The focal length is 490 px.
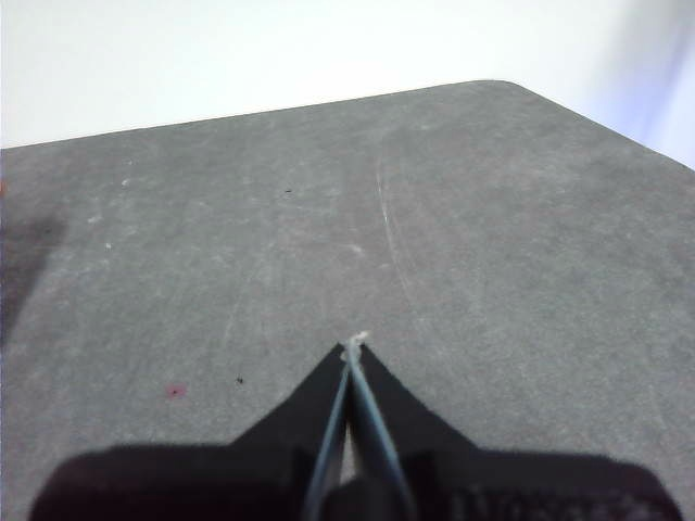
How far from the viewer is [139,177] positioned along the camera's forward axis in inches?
21.37

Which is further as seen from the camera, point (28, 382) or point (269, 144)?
point (269, 144)

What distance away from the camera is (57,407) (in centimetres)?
27.6

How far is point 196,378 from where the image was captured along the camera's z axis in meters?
0.29

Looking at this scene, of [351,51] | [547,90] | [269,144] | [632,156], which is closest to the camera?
[632,156]

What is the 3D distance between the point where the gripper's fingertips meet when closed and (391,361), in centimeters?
16.4

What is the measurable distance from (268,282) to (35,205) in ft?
0.98

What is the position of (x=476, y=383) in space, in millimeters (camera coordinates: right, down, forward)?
(67, 70, 274)

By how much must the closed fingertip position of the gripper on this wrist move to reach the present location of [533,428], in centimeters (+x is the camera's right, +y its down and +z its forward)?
(9.0, 6.0, 11.5)

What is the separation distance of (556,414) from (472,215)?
0.693 ft

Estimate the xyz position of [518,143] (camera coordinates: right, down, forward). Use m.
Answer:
(0.183, -0.130, 0.554)

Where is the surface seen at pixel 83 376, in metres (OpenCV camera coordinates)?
(-0.164, 0.070, 0.295)

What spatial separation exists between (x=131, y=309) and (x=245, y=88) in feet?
1.42

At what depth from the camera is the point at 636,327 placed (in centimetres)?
30.4

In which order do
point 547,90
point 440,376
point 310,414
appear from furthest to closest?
point 547,90 > point 440,376 > point 310,414

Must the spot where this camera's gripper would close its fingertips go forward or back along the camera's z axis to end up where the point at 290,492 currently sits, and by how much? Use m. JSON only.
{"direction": "back", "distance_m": 0.079}

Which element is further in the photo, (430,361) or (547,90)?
(547,90)

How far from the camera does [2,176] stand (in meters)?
0.57

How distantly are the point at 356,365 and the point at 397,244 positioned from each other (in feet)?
0.95

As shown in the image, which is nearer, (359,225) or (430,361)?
(430,361)

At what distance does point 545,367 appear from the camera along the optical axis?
0.28 m

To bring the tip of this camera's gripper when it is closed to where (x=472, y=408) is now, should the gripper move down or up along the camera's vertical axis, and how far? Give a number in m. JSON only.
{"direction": "down", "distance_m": 0.054}

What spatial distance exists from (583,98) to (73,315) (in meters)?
0.80

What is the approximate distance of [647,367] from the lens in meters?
0.28

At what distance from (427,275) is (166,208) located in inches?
10.53

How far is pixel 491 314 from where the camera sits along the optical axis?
1.056 feet

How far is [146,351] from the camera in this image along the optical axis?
31.1 centimetres
